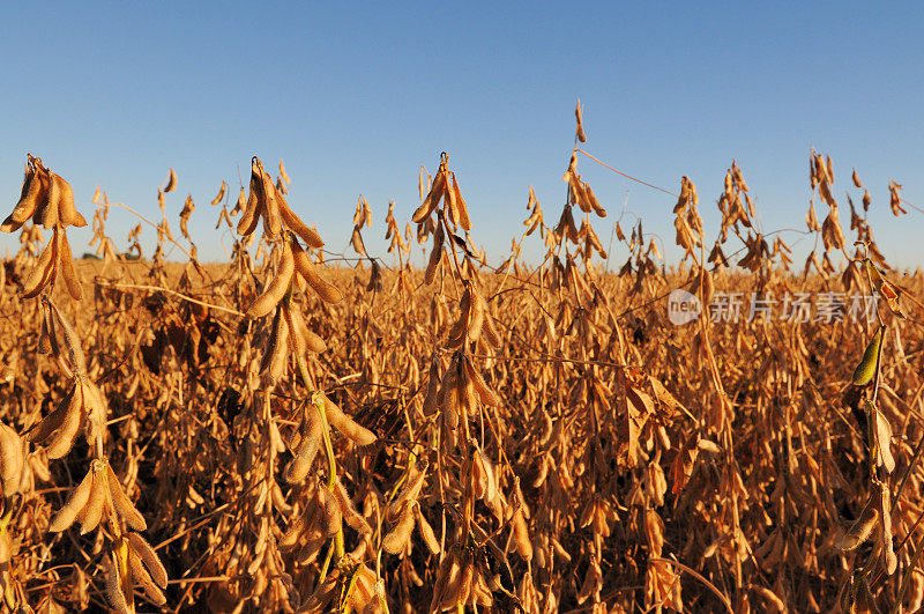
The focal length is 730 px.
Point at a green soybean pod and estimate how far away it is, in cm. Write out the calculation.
Position in the image: (869, 360)
Endpoints: (858, 385), (882, 326)
Size in pixels = sqrt((882 - 858)^2 + (385 - 326)^2) = 64 px
Actual size: about 4.6 cm
Distance from the camera = focal length * actual size / size in pixels = 730 * 4.6 / 64 = 52.5 cm
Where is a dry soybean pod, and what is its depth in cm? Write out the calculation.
Position in the image: (275, 286)
Endpoints: (256, 317), (291, 249)
Size in pixels = sqrt((291 - 256)^2 + (317 - 249)^2) = 76 px
Actual size: about 4.7 cm
Distance from the camera = focal length * actual size / size in pixels = 730 * 4.7 / 76 = 45.1 cm
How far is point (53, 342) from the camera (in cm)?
49.2
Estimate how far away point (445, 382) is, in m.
0.54
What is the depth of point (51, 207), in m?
0.47
